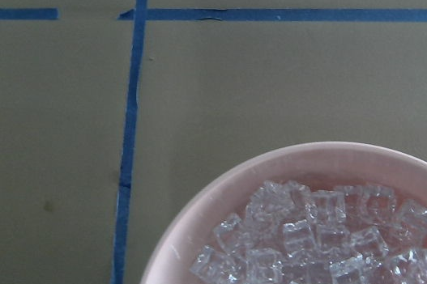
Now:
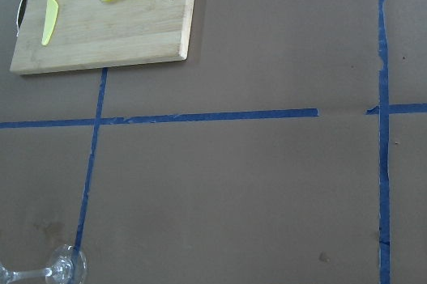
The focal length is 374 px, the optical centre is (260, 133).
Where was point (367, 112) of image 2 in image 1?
[119, 16]
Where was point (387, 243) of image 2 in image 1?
[128, 186]
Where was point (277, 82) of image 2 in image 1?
out of view
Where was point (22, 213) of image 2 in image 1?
out of view
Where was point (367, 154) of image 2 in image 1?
[114, 72]
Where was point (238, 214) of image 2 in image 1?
out of view
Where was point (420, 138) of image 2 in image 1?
[179, 54]
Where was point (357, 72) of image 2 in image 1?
out of view
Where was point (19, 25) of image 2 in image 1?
out of view
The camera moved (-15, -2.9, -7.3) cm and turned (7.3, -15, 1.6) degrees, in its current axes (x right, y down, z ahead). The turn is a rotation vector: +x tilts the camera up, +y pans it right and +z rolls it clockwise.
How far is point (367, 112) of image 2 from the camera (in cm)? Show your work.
Match in image 1: (119, 16)
Lens distortion: small
Corrected for the turn = (119, 16) rotated by (-7.3, 15, -1.6) degrees = (223, 74)
Shift in x = 223 - 367 = -144 px
Pixels from centre = 223 - 260 = -37 px
Depth = (focal length * move right - pixels from centre * move ahead) / shift = (374 * (-15) - (-37) * (-7.3)) / (-144) = (-5610 - 270.1) / (-144) = -5880.1 / (-144) = 40.8 cm
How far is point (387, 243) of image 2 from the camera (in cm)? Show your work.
Match in image 1: (128, 186)
Lens distortion: small
Corrected for the turn = (128, 186) rotated by (-7.3, 15, -1.6) degrees = (231, 234)
Shift in x = 231 - 387 = -156 px
Pixels from centre = 231 - 260 = -29 px
Depth = (focal length * move right - pixels from centre * move ahead) / shift = (374 * (-15) - (-29) * (-7.3)) / (-156) = (-5610 - 211.7) / (-156) = -5821.7 / (-156) = 37.3 cm
